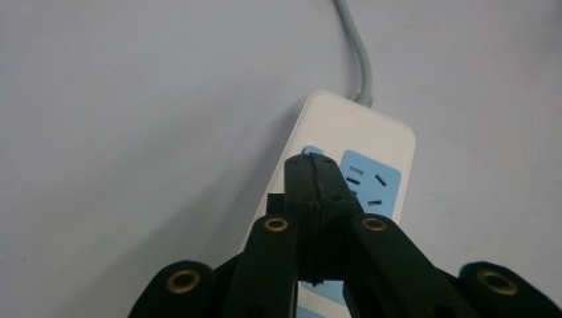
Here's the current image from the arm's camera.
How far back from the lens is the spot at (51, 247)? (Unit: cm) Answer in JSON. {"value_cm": 14.9}
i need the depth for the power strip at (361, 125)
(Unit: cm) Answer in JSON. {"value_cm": 17.1}
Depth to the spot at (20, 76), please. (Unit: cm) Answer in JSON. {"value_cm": 18.3}
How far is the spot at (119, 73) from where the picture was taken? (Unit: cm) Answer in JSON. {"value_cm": 19.3}
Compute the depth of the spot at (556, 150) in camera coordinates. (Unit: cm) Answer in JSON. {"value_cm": 22.0}
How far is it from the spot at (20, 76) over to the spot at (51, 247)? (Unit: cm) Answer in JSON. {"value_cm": 11.4}
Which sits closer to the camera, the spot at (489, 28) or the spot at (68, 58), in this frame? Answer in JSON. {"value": "spot at (68, 58)"}
